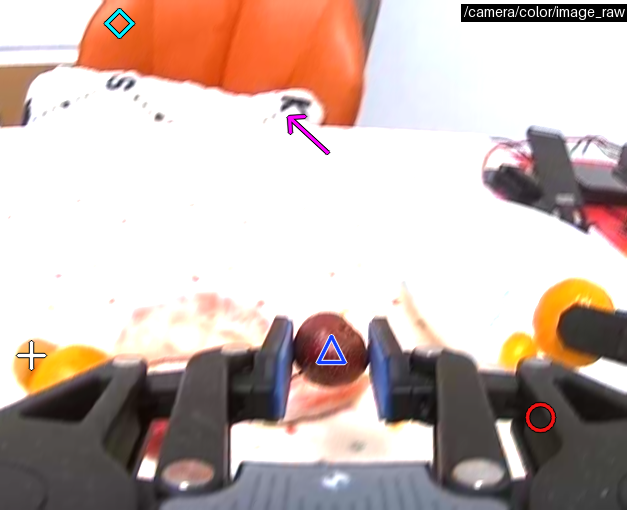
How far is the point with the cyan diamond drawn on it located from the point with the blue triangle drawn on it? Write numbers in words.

Seventy-seven centimetres.

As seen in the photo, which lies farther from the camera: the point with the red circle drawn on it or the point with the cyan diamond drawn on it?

The point with the cyan diamond drawn on it.

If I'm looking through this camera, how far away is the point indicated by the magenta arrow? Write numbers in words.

Seventy-one centimetres.

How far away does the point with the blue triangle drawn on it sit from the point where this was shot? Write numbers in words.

Fourteen centimetres.

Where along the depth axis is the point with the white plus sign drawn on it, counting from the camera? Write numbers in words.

Twenty-one centimetres.

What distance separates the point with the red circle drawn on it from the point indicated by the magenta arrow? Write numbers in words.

Sixty-eight centimetres.

